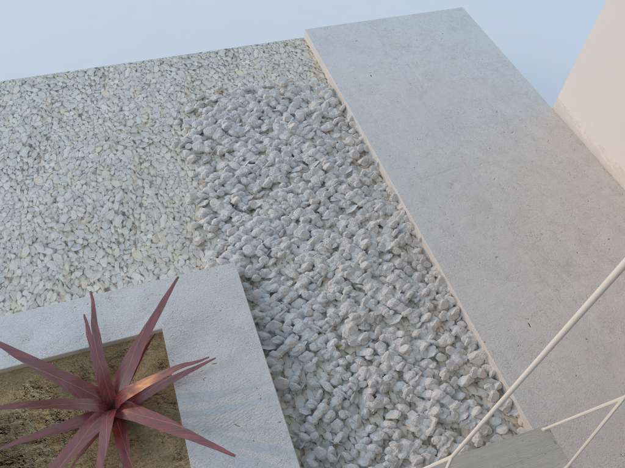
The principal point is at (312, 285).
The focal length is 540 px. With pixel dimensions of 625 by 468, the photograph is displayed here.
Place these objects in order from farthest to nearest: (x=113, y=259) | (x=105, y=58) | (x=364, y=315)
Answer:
(x=105, y=58) → (x=113, y=259) → (x=364, y=315)

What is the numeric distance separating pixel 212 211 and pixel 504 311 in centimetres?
134

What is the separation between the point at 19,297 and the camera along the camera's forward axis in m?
2.17

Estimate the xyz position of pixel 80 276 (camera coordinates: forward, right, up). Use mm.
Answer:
(2237, -964, 33)

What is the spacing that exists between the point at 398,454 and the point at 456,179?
1.38 meters

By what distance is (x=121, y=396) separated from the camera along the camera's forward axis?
1762 millimetres

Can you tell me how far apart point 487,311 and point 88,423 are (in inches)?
60.2

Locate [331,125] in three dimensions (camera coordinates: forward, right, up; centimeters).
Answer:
(281, 10, 83)

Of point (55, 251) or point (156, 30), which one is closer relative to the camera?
point (55, 251)

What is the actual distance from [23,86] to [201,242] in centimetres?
150

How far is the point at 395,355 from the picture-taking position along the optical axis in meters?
2.08

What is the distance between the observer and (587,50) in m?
2.62

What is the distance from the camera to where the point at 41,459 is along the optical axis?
1731mm

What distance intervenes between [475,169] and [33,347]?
6.85 ft

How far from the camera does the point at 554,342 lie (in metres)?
0.67

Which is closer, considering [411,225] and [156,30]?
[411,225]

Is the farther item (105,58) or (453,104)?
(105,58)

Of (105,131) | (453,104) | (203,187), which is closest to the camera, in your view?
(203,187)

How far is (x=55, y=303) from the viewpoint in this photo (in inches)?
85.0

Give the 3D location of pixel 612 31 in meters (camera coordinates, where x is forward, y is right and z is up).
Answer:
(2.46, 1.37, 1.16)

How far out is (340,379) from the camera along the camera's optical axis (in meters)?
2.02

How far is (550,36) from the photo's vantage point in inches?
182

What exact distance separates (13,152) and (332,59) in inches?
69.5
